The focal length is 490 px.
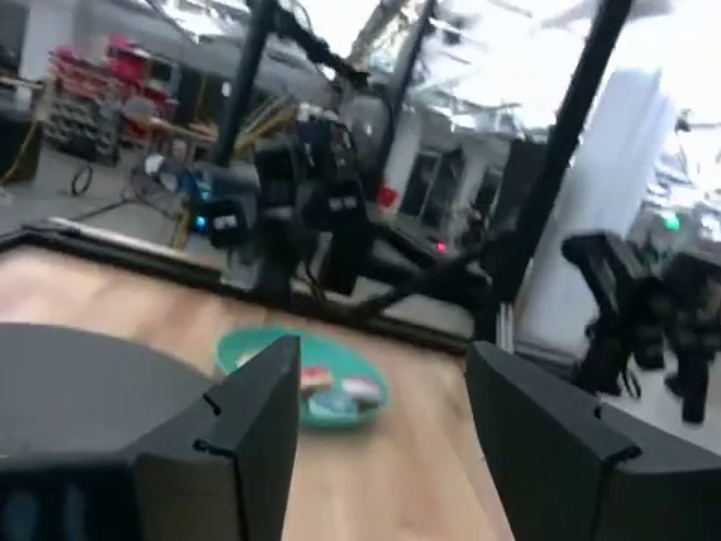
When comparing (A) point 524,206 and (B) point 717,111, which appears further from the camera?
(B) point 717,111

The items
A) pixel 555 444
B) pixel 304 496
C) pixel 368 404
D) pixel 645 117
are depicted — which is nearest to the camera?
pixel 555 444

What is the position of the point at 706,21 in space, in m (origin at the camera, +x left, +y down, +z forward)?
(-2.216, -1.593, 3.167)

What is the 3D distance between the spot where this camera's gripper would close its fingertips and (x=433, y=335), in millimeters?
576

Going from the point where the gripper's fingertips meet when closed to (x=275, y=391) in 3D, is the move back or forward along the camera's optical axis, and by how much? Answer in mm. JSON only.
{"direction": "back", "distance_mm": 32}

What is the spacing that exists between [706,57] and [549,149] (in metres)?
3.437

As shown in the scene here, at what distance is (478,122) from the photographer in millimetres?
3468

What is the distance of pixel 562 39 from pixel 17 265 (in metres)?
3.715

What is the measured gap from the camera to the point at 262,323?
1.801 ft

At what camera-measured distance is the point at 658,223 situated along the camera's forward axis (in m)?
3.587

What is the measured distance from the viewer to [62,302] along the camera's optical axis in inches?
17.68

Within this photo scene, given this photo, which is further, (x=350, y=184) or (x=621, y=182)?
(x=621, y=182)

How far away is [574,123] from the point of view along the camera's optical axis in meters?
0.694

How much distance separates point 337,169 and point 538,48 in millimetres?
3428

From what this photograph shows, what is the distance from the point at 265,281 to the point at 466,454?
0.317 meters

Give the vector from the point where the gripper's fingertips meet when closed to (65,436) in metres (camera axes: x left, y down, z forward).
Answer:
(0.197, 0.087, 0.194)

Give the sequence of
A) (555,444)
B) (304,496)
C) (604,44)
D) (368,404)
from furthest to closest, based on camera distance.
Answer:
(604,44) > (368,404) > (304,496) > (555,444)

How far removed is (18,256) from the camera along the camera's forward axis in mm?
504

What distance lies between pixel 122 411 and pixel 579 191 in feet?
10.676

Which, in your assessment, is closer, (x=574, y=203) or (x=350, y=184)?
(x=350, y=184)

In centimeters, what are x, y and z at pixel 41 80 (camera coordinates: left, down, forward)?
(233.3, -138.8, 346.1)

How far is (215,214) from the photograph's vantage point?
0.581m

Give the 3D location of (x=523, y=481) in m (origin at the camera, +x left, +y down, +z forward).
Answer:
(-0.028, 0.036, 0.083)

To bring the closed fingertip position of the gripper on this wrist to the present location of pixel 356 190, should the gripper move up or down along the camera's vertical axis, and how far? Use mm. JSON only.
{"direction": "up", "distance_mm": 114}

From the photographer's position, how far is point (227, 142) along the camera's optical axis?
110.0cm

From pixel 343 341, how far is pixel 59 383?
307 mm

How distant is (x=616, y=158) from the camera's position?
3.024m
